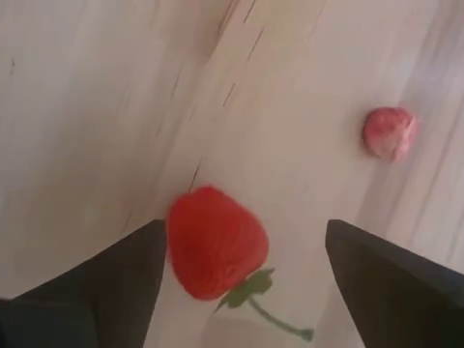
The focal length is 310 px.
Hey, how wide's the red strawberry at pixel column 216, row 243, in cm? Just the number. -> 3.4
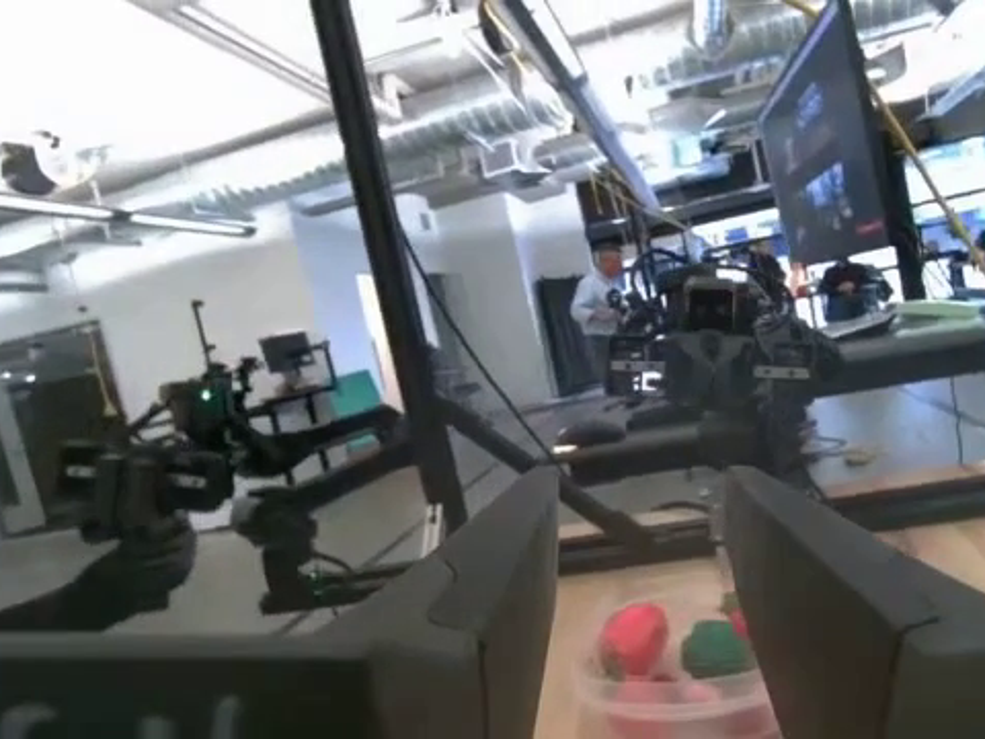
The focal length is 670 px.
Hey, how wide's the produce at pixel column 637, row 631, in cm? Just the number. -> 4.9
